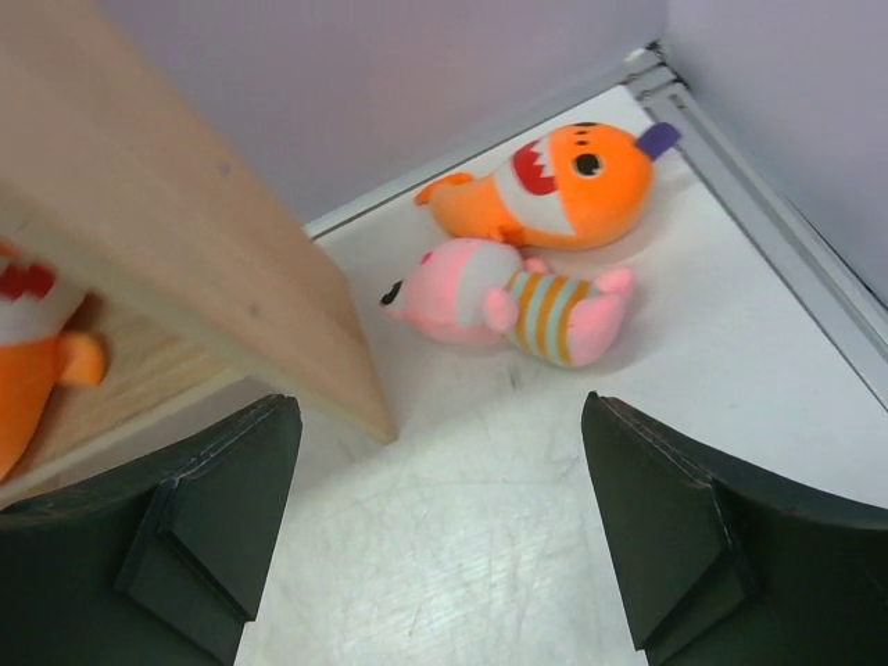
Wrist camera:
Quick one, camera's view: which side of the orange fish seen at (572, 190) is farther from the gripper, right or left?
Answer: right
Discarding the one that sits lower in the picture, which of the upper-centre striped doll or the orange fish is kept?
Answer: the orange fish
